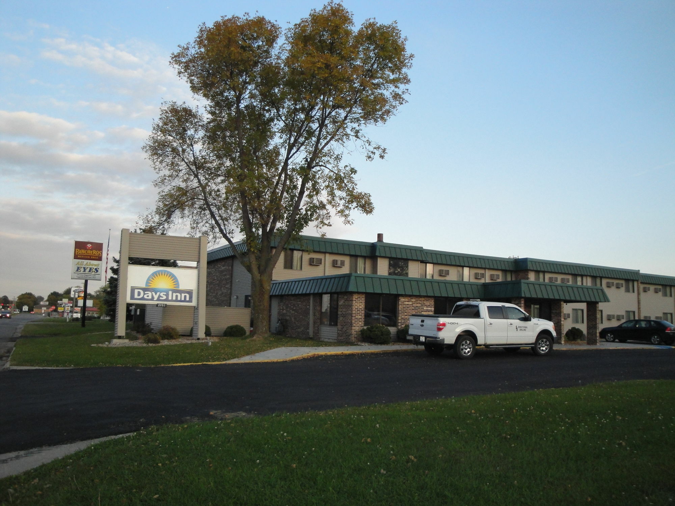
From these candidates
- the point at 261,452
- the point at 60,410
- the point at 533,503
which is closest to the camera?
the point at 533,503

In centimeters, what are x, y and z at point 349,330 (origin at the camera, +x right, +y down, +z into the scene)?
(54, 341, 2436)

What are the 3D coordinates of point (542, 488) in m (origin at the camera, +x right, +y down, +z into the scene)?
(1.86, 2.14, 5.00)

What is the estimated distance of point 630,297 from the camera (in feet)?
144

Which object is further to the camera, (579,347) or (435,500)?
(579,347)

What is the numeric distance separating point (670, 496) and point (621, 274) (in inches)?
1690

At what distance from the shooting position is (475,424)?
7.16 meters

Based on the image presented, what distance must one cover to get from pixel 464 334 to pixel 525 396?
9.07 metres

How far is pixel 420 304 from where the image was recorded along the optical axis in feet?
86.6

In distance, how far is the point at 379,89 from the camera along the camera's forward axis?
2612cm

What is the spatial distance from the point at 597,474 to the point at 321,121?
22.6 m

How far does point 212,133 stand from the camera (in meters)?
27.2

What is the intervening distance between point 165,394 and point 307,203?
16220 mm

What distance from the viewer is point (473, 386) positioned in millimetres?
12227

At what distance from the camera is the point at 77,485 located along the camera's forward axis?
17.5 feet

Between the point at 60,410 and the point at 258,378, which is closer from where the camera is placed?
the point at 60,410

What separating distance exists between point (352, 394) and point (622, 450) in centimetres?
584

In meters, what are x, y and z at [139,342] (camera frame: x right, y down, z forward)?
(-8.58, 3.90, 23.88)

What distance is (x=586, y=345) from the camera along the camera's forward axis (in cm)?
2723

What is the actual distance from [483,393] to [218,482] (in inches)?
282

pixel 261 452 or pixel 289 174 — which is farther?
pixel 289 174

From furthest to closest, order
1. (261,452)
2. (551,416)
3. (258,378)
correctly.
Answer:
(258,378) → (551,416) → (261,452)

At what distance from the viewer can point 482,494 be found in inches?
191
